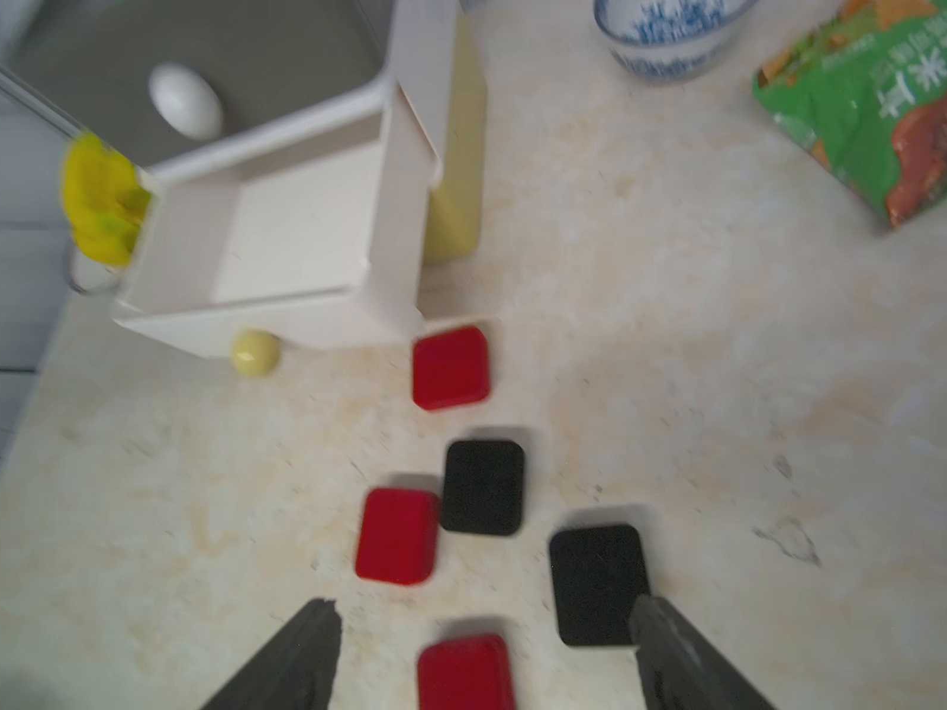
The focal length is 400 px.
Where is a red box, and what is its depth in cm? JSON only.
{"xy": [463, 673], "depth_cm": 22.4}
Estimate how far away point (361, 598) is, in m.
0.280
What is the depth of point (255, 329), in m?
0.243
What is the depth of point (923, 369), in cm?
21.3
